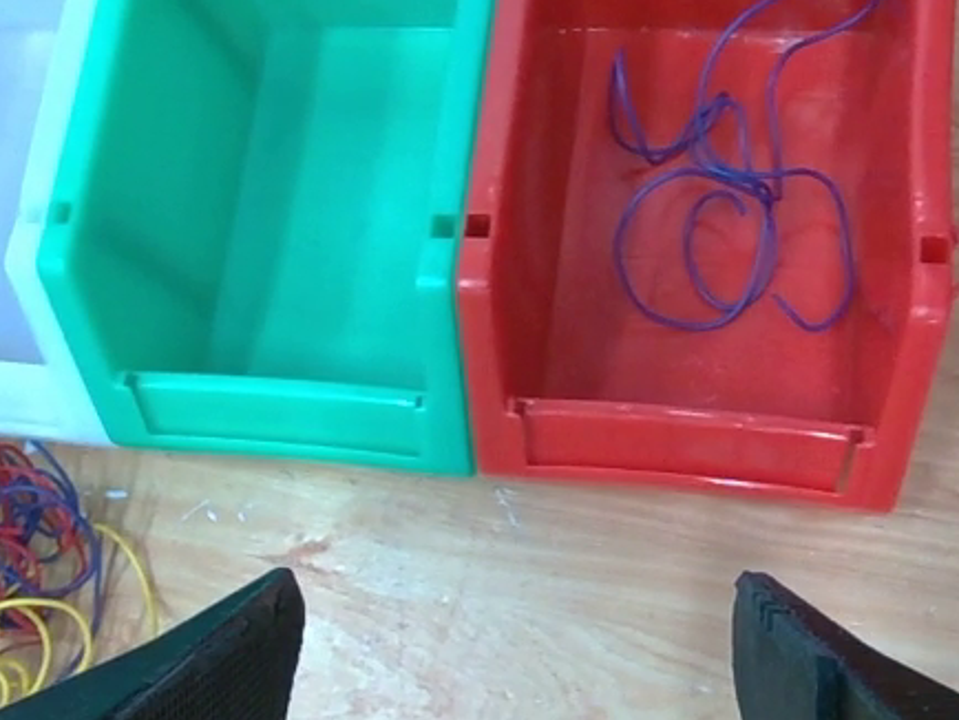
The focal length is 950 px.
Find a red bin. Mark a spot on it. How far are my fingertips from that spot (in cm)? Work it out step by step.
Where the fingertips would meet: pixel (519, 597), depth: about 14.9 cm
Red bin: pixel (900, 301), depth: about 23.6 cm
Forward = object depth - fingertip depth = 23.6 - 14.9 = 8.7 cm
Right of the fingertips: about 9.1 cm
Down from the fingertips: about -6.2 cm
Distance = sqrt(forward^2 + right^2 + down^2) = sqrt(8.7^2 + 9.1^2 + (-6.2)^2) = 14.0 cm
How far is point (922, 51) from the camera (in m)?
0.237
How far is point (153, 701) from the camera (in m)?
0.093
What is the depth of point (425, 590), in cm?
31.0
